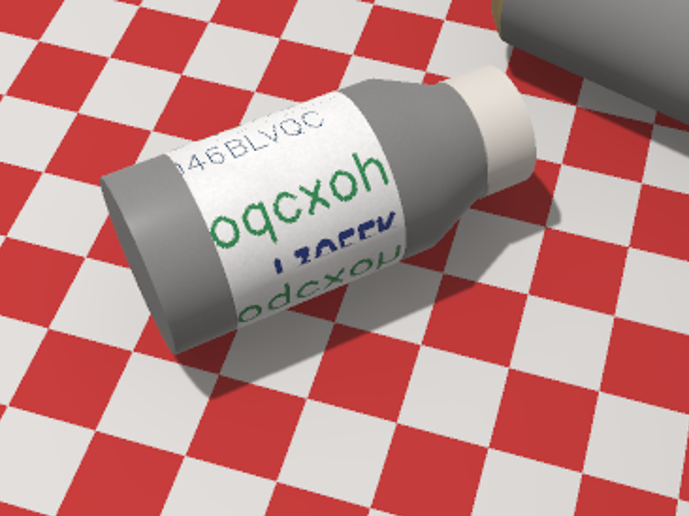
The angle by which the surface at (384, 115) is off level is 4 degrees.
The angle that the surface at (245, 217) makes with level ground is 32 degrees.
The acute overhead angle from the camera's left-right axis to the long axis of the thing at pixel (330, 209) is 27 degrees.
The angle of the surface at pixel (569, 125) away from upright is 90 degrees.
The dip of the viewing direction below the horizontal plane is 55 degrees.
